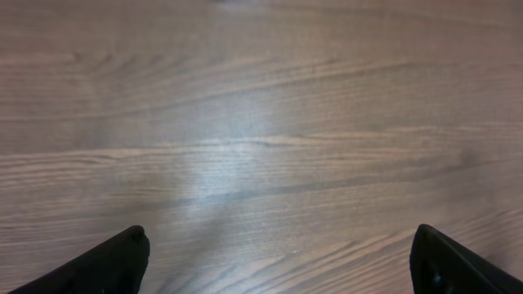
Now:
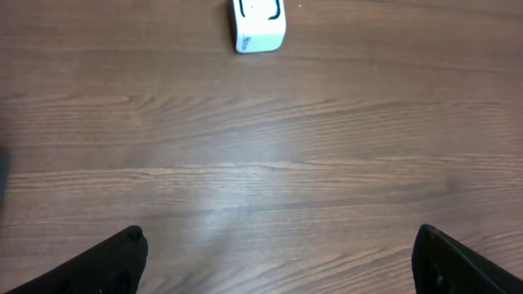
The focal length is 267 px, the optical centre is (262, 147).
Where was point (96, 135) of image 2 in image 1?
[32, 108]
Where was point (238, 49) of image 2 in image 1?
out of view
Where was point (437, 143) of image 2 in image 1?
[453, 111]
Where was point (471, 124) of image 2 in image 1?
[489, 89]
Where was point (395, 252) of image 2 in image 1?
[406, 237]
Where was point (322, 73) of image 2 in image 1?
[324, 27]
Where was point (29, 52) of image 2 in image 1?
out of view
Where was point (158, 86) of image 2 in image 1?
[116, 41]
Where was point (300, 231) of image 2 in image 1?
[301, 219]
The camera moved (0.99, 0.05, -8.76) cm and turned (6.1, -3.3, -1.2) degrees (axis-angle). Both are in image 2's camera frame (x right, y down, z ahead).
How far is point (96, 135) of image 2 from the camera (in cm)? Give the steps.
In image 1: (32, 108)
Lens distortion: small
Corrected for the turn = (32, 108) rotated by (-6.1, 3.3, 1.2) degrees = (60, 133)
Shift in x = 60 - 96 = -36 px
Pixels from centre = 60 - 262 = -202 px
Depth = (focal length × move right - pixels from centre × move ahead) / shift = (267 × 0.99 - (-202) × (-8.76)) / (-36) = (264.33 - 1769.52) / (-36) = -1505.19 / (-36) = 41.8 cm
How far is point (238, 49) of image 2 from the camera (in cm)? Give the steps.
In image 1: out of view, so can't triangulate
Depth by eye ≈ 49.0 cm
